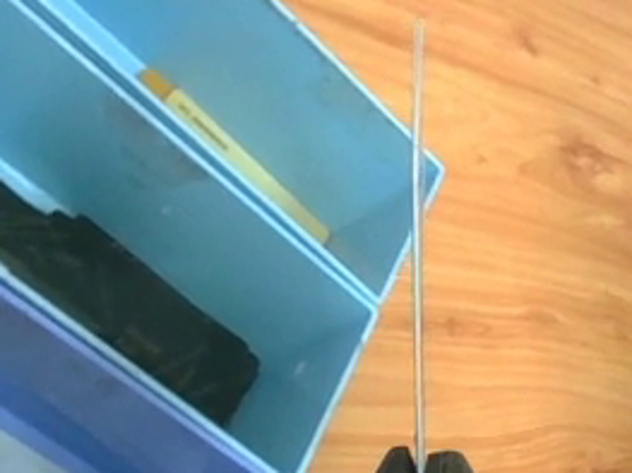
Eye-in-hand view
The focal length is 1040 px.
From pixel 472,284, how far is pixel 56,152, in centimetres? 21.3 centimetres
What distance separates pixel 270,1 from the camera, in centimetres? 37.6 centimetres
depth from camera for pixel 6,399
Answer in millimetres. 327 millimetres
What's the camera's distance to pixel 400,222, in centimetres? 38.6 centimetres
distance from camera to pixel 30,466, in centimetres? 33.2 centimetres
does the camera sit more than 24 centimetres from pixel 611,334 Yes
